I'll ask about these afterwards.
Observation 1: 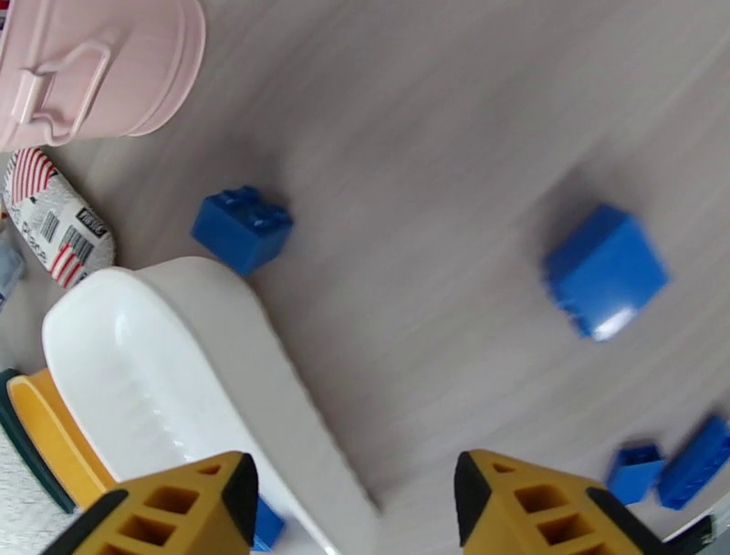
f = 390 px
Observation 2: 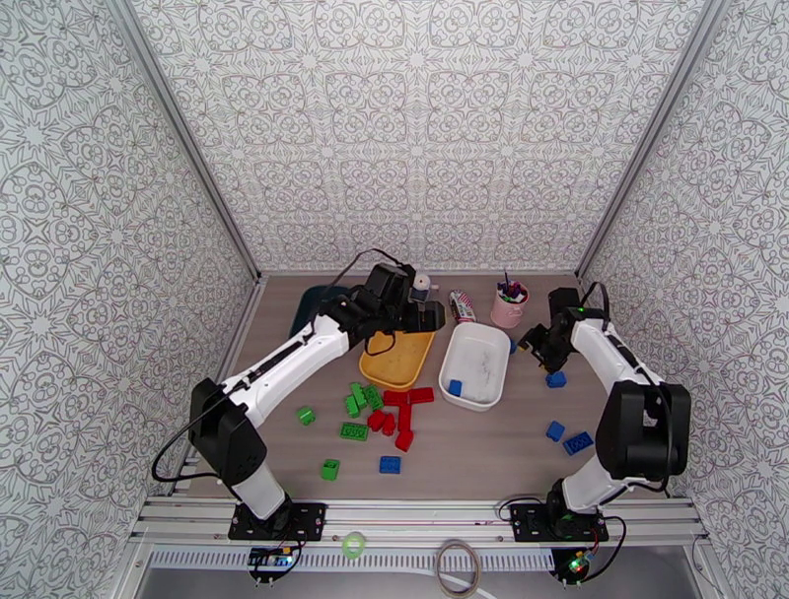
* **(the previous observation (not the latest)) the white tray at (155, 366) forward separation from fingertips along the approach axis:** 11.9 cm
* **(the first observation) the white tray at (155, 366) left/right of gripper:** left
